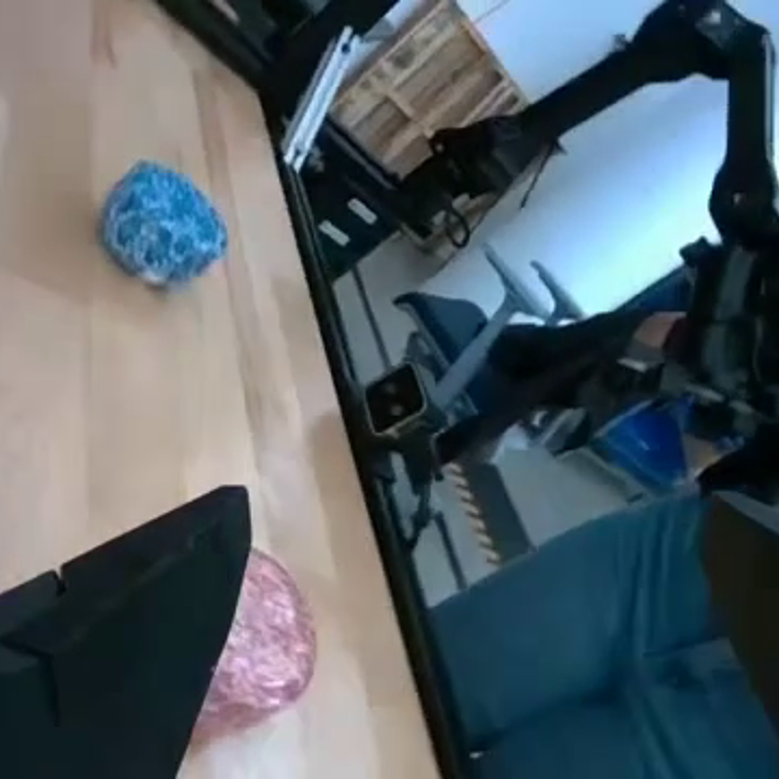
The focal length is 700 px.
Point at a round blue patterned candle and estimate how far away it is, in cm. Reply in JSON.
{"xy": [163, 223], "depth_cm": 35.4}
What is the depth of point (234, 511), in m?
0.100
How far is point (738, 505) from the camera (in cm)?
9.7
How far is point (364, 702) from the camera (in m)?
0.334
